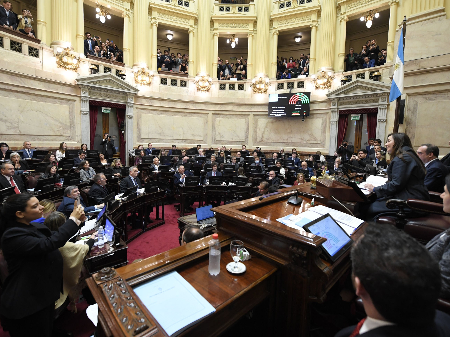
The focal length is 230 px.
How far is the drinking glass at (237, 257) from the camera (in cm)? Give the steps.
Edge pixels: (236, 240), (235, 271)
Physical span ≈ 25.0 cm
Span in pixels = √((236 − 235)² + (271 − 240)²) = 31 px
Depth = focal length × physical span / span in pixels = 230 × 25.0 / 31 = 185.5 cm
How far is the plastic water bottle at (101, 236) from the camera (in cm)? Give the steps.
Edge pixels: (100, 225), (101, 247)
Physical span ≈ 29.2 cm
Span in pixels = √((101 − 100)² + (247 − 225)²) = 22 px
Depth = focal length × physical span / span in pixels = 230 × 29.2 / 22 = 305.3 cm
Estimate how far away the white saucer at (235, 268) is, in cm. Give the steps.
Edge pixels: (226, 266), (246, 268)
Physical span ≈ 15.3 cm
Span in pixels = √((246 − 226)² + (268 − 266)²) = 20 px
Depth = focal length × physical span / span in pixels = 230 × 15.3 / 20 = 175.9 cm
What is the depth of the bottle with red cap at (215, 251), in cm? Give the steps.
Edge pixels: (215, 233), (214, 275)
Physical span ≈ 31.0 cm
Span in pixels = √((215 − 214)² + (275 − 233)²) = 42 px
Depth = focal length × physical span / span in pixels = 230 × 31.0 / 42 = 169.8 cm
